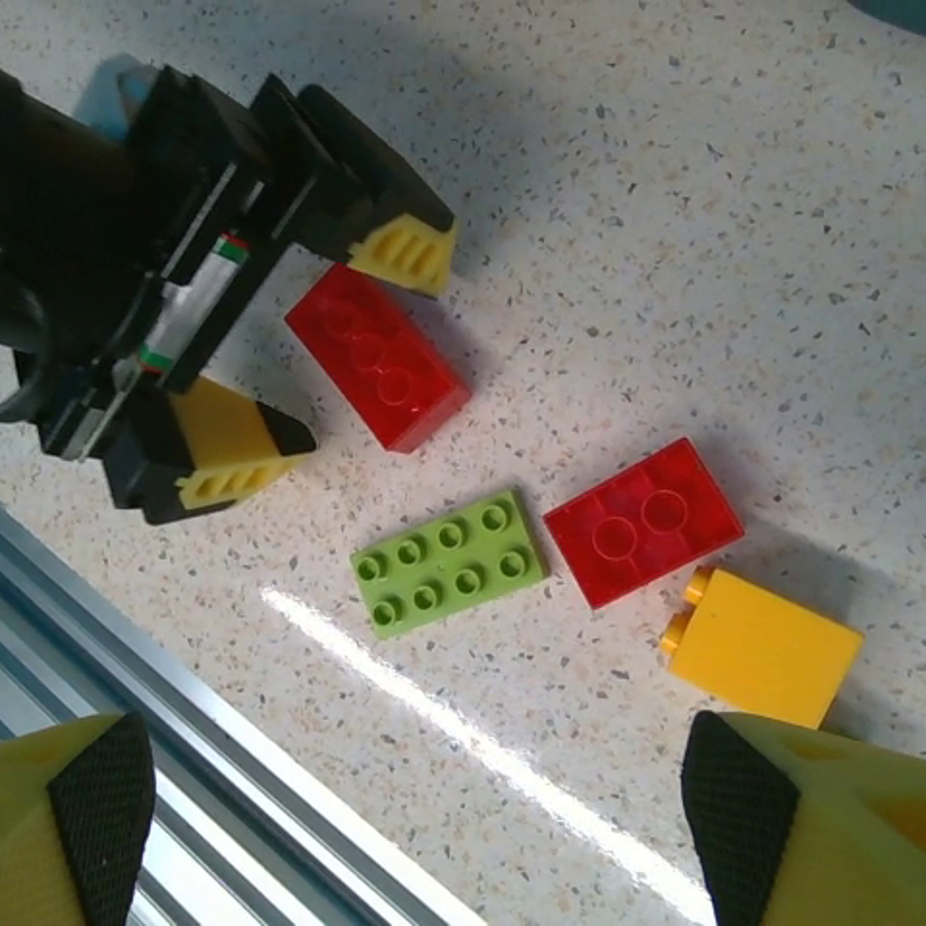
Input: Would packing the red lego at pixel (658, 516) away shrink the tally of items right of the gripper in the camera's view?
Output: yes
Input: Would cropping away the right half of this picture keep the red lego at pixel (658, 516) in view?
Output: no
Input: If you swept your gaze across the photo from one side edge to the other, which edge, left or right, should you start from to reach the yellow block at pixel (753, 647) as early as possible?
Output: right
